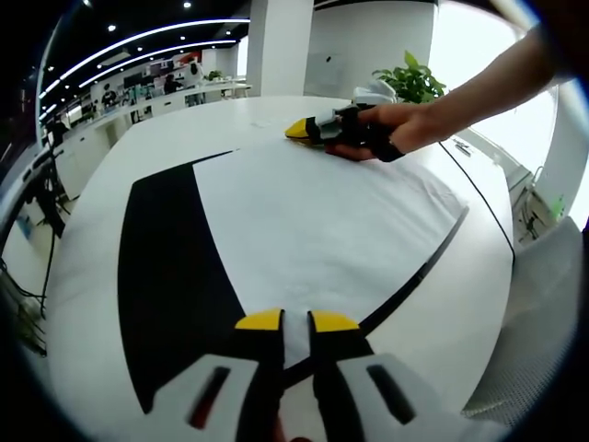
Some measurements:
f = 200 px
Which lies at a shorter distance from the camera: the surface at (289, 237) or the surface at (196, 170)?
I'd say the surface at (289, 237).
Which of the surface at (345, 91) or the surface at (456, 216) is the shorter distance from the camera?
The nearer one is the surface at (456, 216).
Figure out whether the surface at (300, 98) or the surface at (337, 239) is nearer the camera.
I'd say the surface at (337, 239).
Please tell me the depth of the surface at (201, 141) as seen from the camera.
344 mm.
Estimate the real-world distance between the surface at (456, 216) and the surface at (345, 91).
Somewhere around 3101 mm.
